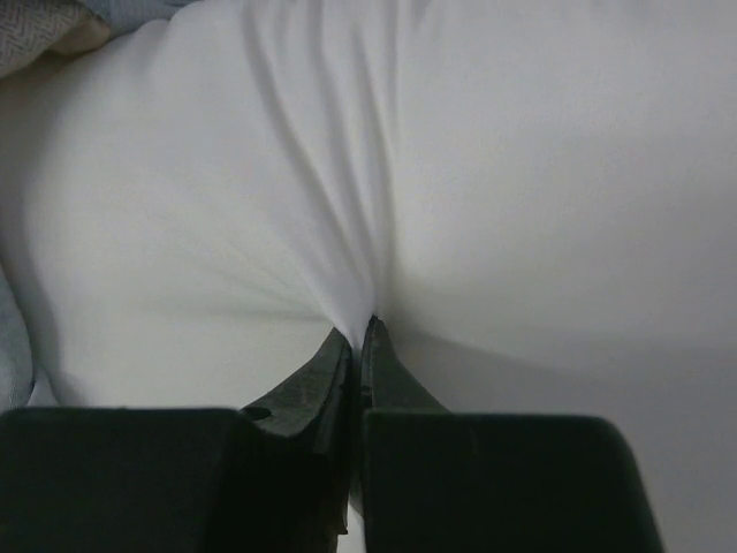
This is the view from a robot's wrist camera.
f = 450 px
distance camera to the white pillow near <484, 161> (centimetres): 13.4
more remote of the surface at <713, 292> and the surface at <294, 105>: surface at <294, 105>
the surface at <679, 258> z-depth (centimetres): 12.3
